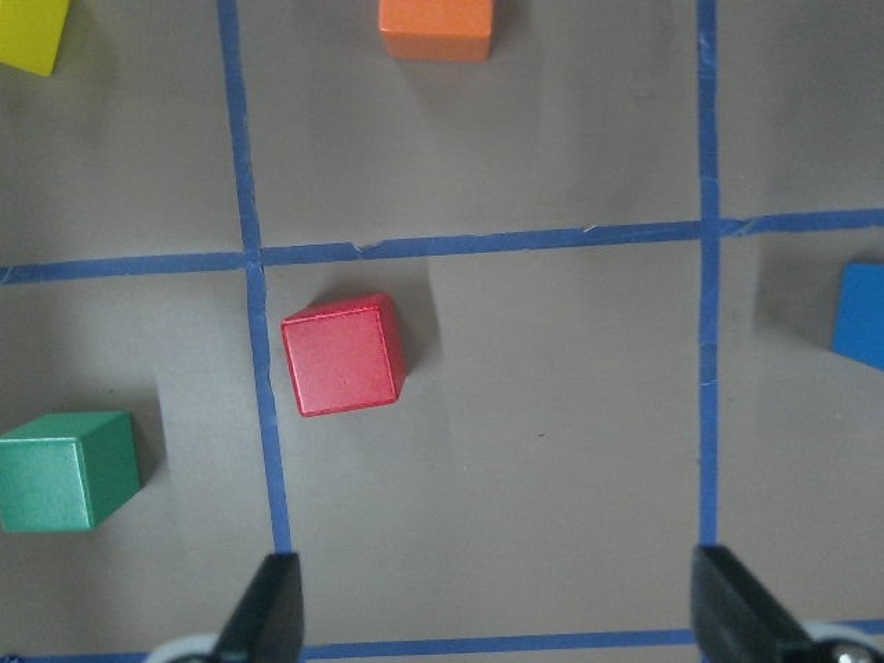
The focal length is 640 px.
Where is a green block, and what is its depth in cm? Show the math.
Pixel: (69, 466)
Opposite edges: (70, 413), (70, 531)
Span in pixels = 531 − 413 = 118 px
Physical span ≈ 6.4 cm
Depth = focal length × physical span ÷ span in pixels = 640 × 6.4 ÷ 118 = 34.7 cm
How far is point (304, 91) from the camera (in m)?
0.332
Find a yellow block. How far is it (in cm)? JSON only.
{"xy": [32, 24], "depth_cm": 30.5}
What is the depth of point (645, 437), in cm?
36.0
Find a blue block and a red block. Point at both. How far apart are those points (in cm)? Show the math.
Blue block: at (861, 311), depth ≈ 32.5 cm
Red block: at (346, 355), depth ≈ 30.5 cm
Gap across the image ≈ 25.9 cm
Depth gap = 32.5 − 30.5 = 2.0 cm
Total distance = √(gap across the image² + depth gap²) = √(25.9² + 2.0²) = 26.0 cm
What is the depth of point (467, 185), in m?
0.339
